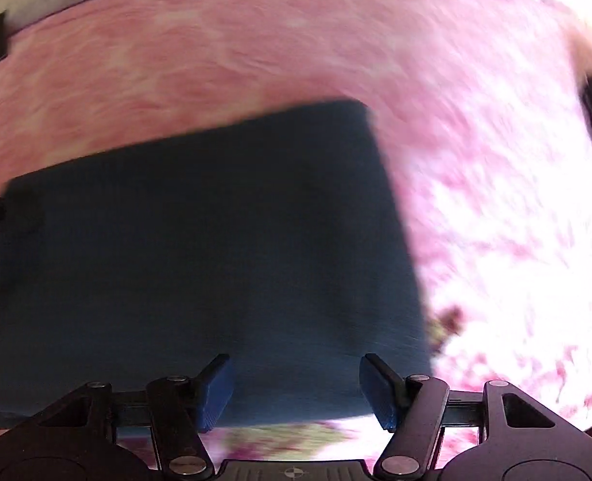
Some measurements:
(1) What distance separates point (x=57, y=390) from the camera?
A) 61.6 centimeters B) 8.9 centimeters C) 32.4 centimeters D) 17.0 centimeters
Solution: D
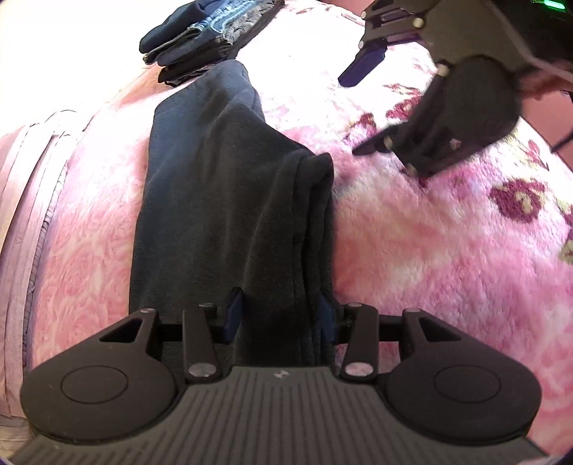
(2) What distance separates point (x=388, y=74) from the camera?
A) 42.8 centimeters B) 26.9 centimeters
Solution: B
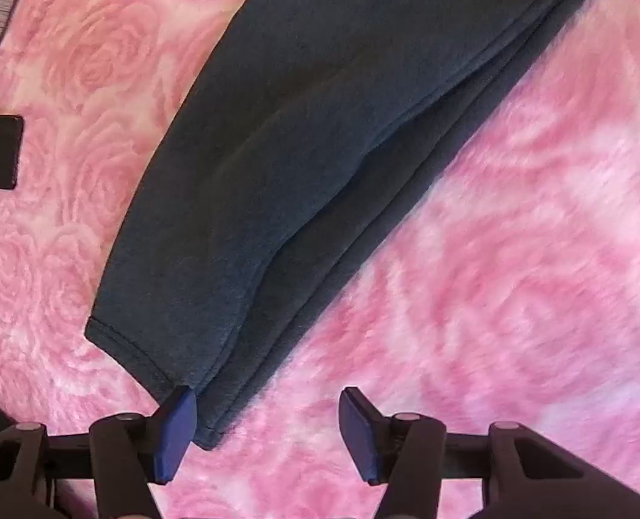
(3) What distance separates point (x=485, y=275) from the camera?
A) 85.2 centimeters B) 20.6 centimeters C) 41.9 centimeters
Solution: B
